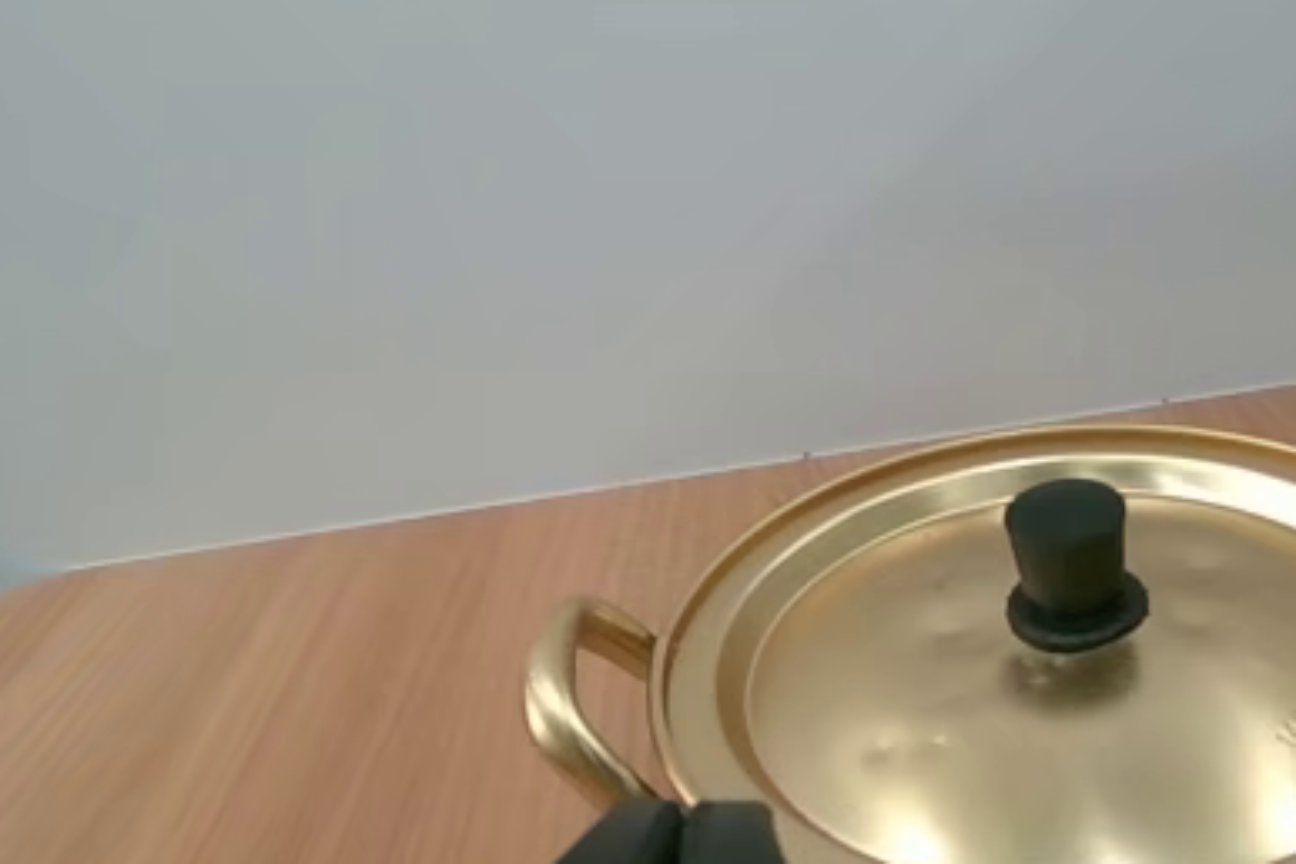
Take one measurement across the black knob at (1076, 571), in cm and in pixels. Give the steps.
True size ≈ 3.3 cm
Opposite edges: (1076, 480), (1076, 654)
Size in the image = 654 − 480 = 174 px
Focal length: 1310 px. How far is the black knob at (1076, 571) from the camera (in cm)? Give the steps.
Depth = focal length × true size / size in the image = 1310 × 3.3 / 174 = 24.8 cm
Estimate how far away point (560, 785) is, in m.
0.357
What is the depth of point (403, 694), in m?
0.407
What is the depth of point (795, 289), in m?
0.470
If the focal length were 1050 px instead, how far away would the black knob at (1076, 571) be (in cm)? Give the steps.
Depth = focal length × true size / size in the image = 1050 × 3.3 / 174 = 19.9 cm
